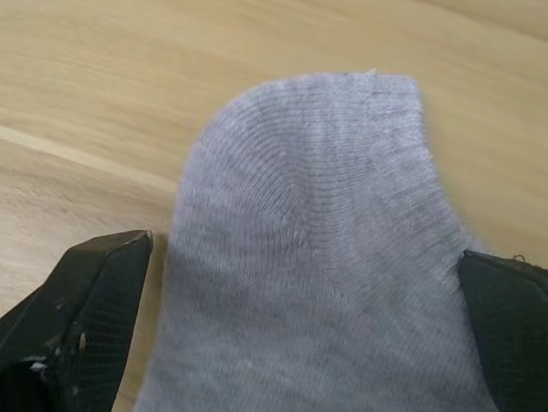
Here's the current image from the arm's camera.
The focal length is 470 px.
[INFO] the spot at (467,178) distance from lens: 12 centimetres.
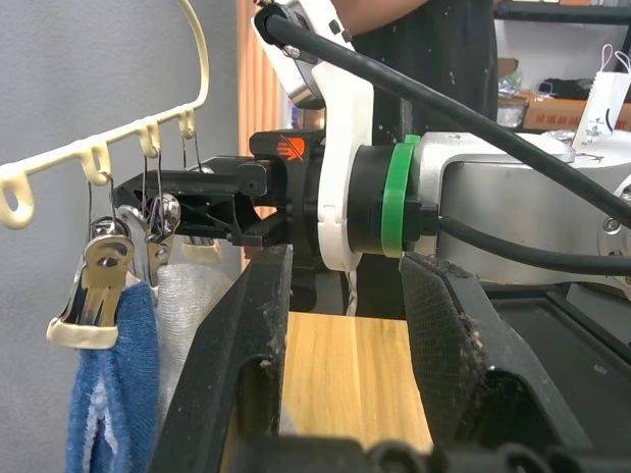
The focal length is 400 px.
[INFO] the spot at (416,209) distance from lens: 14 centimetres.
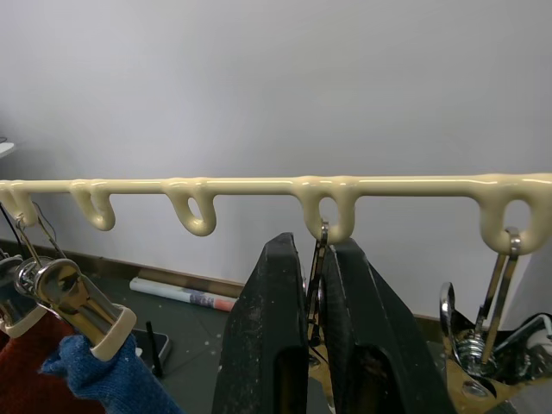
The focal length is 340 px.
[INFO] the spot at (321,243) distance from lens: 9 centimetres.
